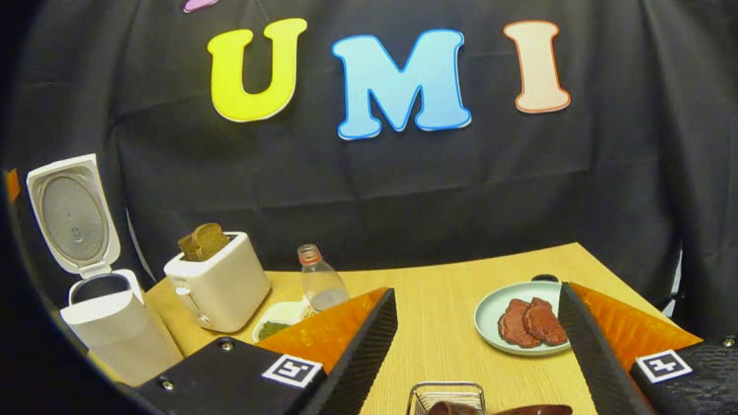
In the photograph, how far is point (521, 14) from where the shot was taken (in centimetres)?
63.7

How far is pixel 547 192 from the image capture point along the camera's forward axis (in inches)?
29.02

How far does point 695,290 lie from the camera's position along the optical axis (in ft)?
1.49

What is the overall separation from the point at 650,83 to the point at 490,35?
1.566 feet

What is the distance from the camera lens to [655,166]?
0.56 m

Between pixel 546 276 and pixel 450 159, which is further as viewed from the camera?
pixel 450 159

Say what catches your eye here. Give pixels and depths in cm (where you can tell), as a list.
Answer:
- plastic bottle (321, 276): 42.8 cm
- wooden table (434, 330): 49.7 cm
- white toaster (221, 282): 54.6 cm
- cooker (103, 320)

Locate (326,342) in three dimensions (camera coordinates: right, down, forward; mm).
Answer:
(-20, 57, 109)

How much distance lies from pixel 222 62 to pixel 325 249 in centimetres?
68.4

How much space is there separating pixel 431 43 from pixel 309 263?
2.168ft

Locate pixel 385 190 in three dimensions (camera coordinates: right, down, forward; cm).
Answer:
(4.3, -5.0, 81.8)

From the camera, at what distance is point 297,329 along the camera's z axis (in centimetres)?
11.8

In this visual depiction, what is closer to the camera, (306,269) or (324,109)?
(306,269)

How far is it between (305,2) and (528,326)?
1.01m

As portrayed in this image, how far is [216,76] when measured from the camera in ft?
2.63

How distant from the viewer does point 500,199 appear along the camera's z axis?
2.516 feet

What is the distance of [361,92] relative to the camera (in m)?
0.77
